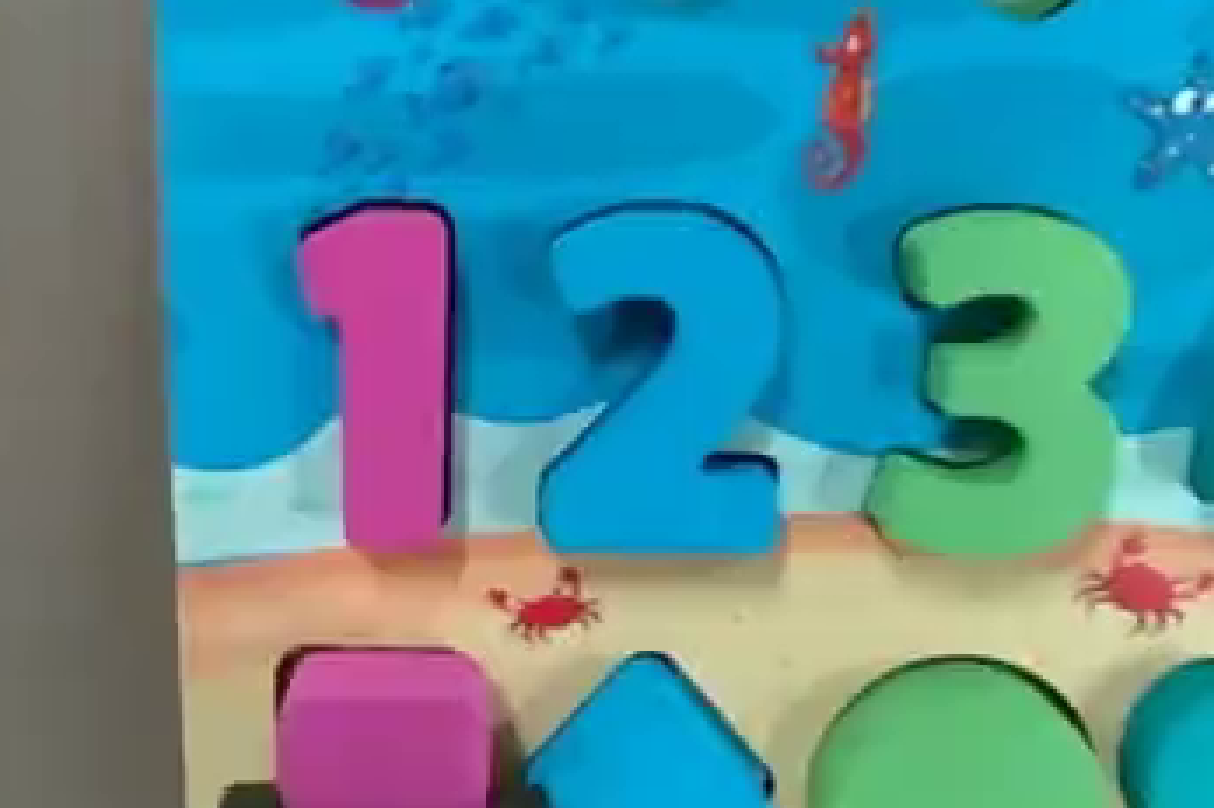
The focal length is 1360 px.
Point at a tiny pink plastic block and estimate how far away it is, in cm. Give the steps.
Pixel: (383, 729)
Endpoints: (285, 802), (488, 802)
Size in the image = 488 - 285 = 203 px
Physical size ≈ 2.2 cm
Depth = focal length × physical size / size in the image = 1360 × 2.2 / 203 = 14.7 cm
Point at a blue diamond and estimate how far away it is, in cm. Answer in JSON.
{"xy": [655, 792], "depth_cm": 16.1}
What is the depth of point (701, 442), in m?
0.15
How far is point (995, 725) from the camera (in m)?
0.16
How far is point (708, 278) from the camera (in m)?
0.15
